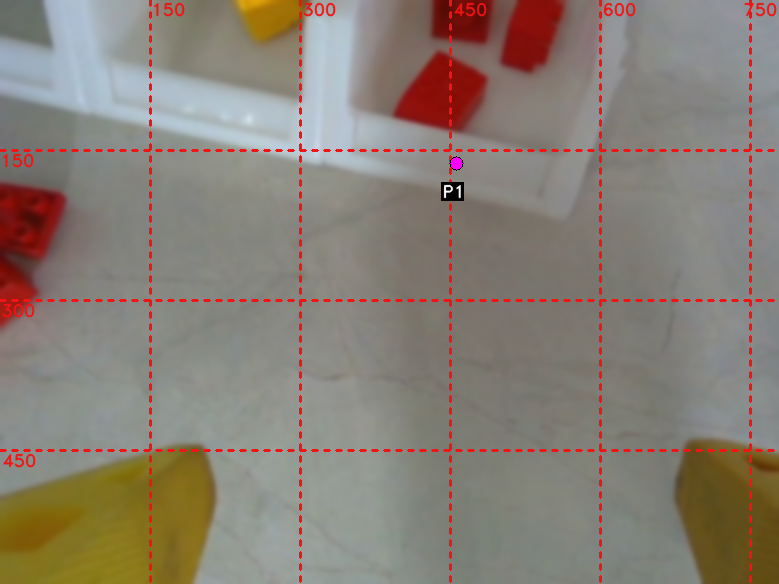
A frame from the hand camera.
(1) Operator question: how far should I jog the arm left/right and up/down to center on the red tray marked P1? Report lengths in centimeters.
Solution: 0.7 right; 0.6 up
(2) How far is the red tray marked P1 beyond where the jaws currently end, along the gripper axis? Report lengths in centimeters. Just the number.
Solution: 17.6
